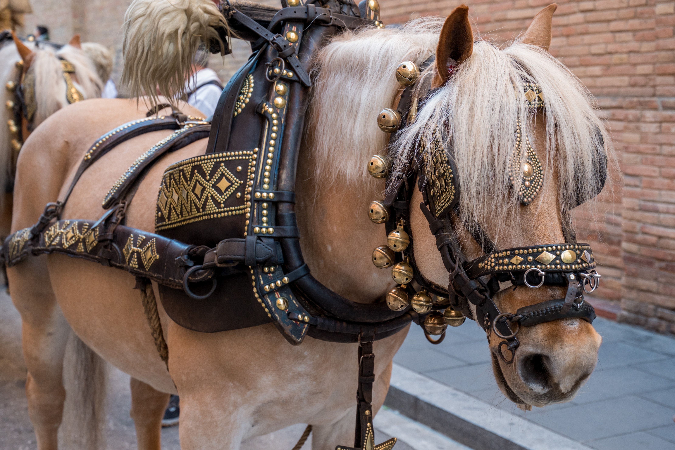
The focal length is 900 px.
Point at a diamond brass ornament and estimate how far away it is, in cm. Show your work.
Pixel: (525, 167)
Endpoints: (518, 117), (529, 203)
Size in the image = √((529 − 518)² + (203 − 117)²) = 87 px
Real size ≈ 15.8 cm
Distance from the camera = focal length × real size ÷ size in the image = 900 × 15.8 ÷ 87 = 163.4 cm
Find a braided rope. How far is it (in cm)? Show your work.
Pixel: (154, 319)
Endpoints: (143, 281), (167, 369)
Size in the image = √((167 − 143)² + (369 − 281)²) = 91 px
Real size ≈ 22.2 cm
Distance from the camera = focal length × real size ÷ size in the image = 900 × 22.2 ÷ 91 = 219.6 cm
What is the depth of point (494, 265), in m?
1.629
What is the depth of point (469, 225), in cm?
167.0
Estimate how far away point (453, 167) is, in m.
1.646
